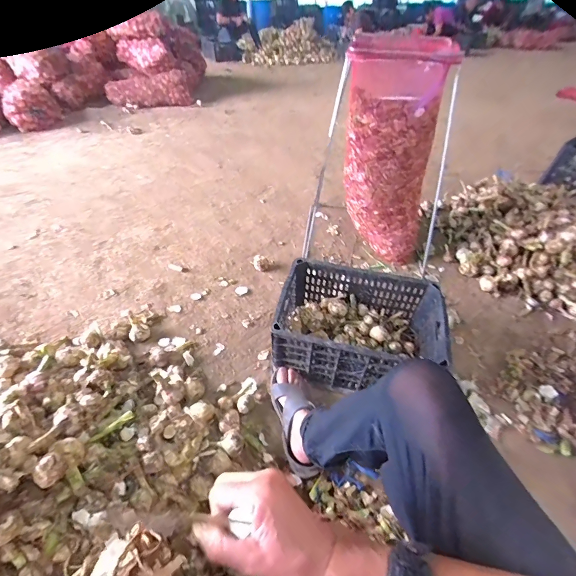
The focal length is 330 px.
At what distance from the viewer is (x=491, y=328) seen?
119.1 cm

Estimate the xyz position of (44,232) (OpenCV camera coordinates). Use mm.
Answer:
(-1058, -240, 1417)

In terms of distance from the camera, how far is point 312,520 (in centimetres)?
30.8

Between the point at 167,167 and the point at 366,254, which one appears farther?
the point at 167,167

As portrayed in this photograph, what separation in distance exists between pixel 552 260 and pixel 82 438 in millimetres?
1684

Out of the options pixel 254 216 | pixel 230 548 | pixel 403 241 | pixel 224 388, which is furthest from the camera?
pixel 254 216

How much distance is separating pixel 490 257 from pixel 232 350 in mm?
1121

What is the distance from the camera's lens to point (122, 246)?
137.1 cm

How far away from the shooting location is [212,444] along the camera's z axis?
789mm

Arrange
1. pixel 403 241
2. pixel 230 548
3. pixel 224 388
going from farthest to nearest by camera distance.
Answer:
pixel 403 241 > pixel 224 388 > pixel 230 548

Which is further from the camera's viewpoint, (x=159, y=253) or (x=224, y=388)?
(x=159, y=253)

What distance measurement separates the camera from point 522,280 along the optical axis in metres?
1.31

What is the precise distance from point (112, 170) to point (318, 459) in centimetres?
190.6

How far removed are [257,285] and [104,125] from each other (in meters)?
2.00

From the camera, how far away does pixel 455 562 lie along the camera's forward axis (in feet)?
1.01

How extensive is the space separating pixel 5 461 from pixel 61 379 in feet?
1.06

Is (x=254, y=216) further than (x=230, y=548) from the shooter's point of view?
Yes

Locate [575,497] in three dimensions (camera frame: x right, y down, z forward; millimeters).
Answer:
(708, 515, 805)

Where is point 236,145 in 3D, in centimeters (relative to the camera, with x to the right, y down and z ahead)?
(-32.0, -88.7, 203.6)

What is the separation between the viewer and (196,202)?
5.292 ft

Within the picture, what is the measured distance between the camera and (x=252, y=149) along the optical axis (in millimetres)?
1948

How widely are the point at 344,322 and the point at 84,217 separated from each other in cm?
127.4

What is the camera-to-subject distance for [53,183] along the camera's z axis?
174.9 centimetres
